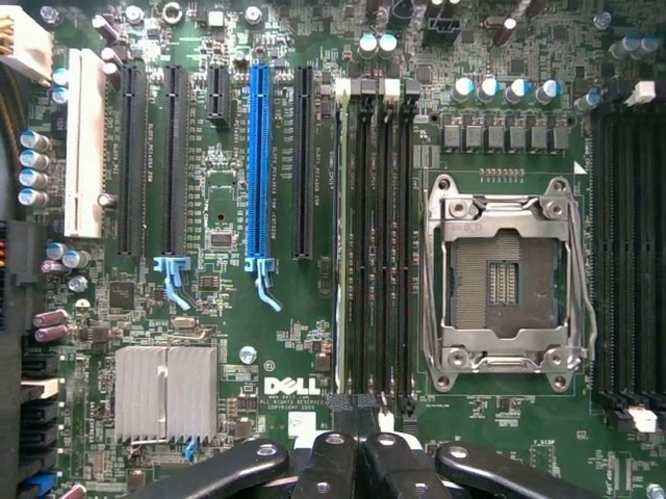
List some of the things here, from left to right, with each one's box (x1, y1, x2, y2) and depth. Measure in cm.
- green computer motherboard: [30, 0, 666, 499]; 19.0 cm
- silver metal heatsink: [114, 346, 168, 441]; 18.6 cm
- silver metal heatsink: [166, 347, 217, 441]; 18.8 cm

